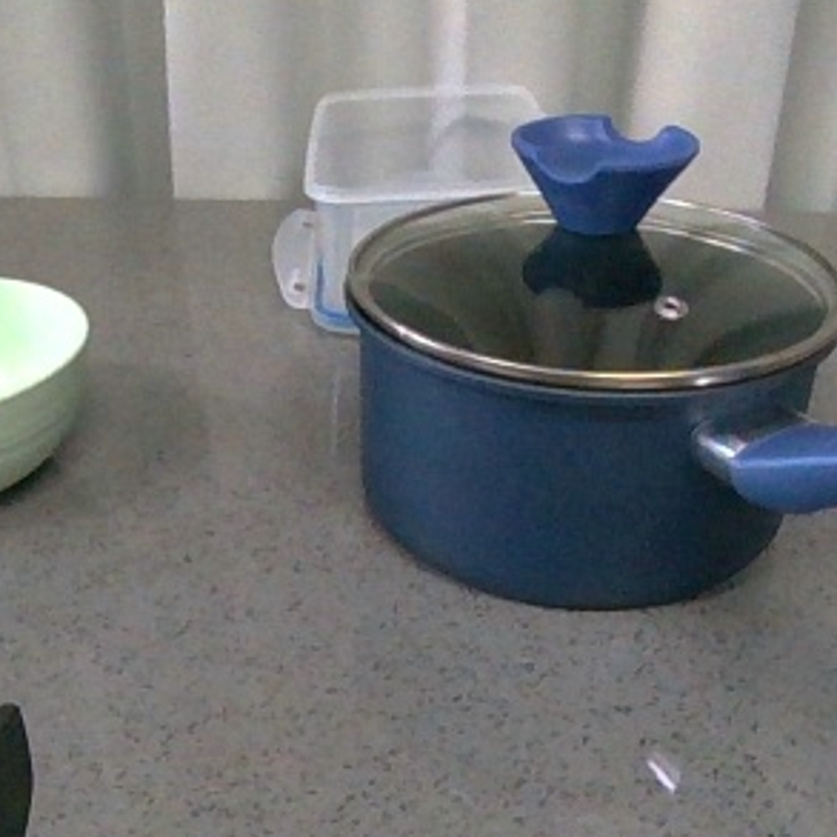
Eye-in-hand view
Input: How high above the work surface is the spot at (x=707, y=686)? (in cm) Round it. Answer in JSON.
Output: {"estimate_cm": 0}
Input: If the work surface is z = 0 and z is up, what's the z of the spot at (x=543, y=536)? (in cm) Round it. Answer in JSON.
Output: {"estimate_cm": 3}
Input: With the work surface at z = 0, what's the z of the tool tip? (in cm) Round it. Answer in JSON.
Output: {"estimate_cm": 17}
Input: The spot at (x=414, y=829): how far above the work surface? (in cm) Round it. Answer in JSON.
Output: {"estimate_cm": 0}
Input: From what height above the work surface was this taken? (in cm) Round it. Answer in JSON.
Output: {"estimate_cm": 24}
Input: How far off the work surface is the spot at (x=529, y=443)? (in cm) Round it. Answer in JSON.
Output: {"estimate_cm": 6}
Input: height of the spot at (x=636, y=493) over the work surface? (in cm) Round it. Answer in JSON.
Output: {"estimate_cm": 5}
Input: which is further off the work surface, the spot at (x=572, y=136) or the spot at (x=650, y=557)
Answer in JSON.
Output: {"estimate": "spot at (x=572, y=136)"}
